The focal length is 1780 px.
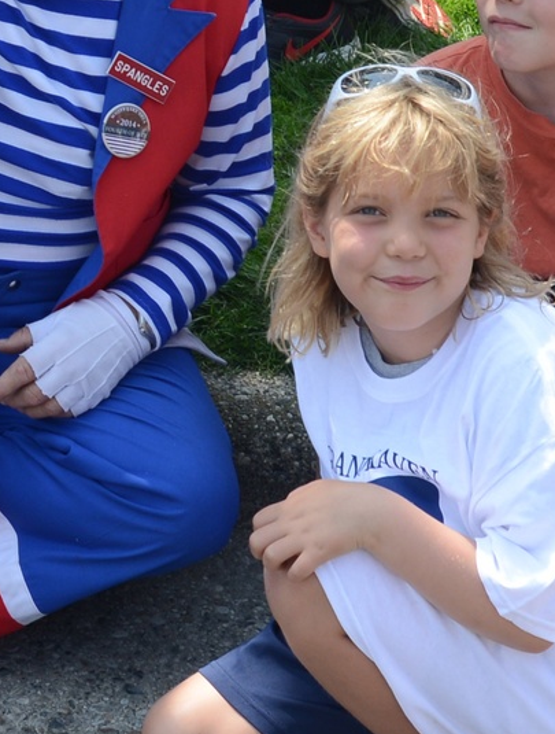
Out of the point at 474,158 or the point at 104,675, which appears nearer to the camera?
the point at 474,158

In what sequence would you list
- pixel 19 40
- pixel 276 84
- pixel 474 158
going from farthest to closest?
pixel 276 84, pixel 19 40, pixel 474 158

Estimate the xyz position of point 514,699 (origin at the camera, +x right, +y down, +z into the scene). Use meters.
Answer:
(0.29, 0.41, 2.26)

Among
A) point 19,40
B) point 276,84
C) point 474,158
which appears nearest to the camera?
point 474,158

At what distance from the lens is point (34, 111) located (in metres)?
2.66

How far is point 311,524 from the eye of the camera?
223cm

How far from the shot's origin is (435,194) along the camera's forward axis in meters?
2.22

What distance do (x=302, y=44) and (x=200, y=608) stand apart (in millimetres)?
1612

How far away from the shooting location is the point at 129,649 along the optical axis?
9.36ft

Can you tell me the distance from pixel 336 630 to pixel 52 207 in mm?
843

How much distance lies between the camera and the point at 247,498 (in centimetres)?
318

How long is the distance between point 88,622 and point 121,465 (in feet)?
1.15

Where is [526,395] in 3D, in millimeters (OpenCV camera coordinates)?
(305, 34, 2200)

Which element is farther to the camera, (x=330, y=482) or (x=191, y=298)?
(x=191, y=298)

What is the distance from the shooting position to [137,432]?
8.93 ft

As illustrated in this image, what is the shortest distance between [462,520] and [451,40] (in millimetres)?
2096

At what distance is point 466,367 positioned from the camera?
7.42 feet

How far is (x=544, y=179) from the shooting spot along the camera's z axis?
8.91 ft

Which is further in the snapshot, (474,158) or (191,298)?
(191,298)

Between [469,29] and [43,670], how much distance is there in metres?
2.06

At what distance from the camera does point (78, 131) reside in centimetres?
268

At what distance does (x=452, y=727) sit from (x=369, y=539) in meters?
0.28

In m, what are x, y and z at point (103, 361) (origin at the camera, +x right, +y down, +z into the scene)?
(-0.27, -0.01, 2.71)
